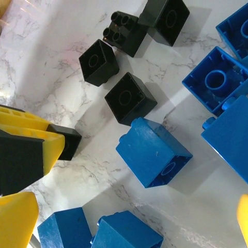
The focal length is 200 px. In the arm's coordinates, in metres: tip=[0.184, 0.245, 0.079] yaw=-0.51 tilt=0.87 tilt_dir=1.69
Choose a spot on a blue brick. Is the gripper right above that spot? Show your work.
Blue brick: at (153, 152)
Where the gripper would land: (191, 193)
Gap right in the picture ≈ -0.012 m
Gap up in the picture ≈ 0.028 m
Picture right, in the arm's axes = (cos(yaw), sin(yaw)) = (cos(-0.51), sin(-0.51)) = (0.873, -0.488)
Picture up, in the arm's axes = (-sin(yaw), cos(yaw)) = (0.488, 0.873)
Move = gap right × picture right + gap up × picture up = -0.012 × (0.873, -0.488) + 0.028 × (0.488, 0.873) = (0.003, 0.030) m
Target = tip + move = (0.184, 0.245) + (0.003, 0.030) = (0.187, 0.275) m
Distance to move = √(0.003² + 0.030²) = 0.030 m
Lined up (within 0.02 m)? 0.030 ≥ 0.02, so no
